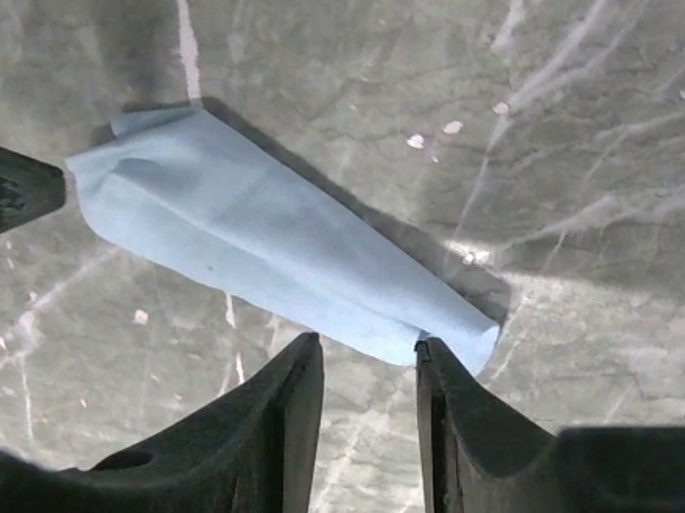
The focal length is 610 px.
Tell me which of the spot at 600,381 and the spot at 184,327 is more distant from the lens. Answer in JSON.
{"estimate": "spot at 184,327"}
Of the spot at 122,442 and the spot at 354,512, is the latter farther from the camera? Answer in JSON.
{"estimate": false}
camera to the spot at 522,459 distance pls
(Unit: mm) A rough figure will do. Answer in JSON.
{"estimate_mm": 73}
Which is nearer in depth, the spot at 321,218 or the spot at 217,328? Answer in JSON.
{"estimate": "spot at 321,218"}
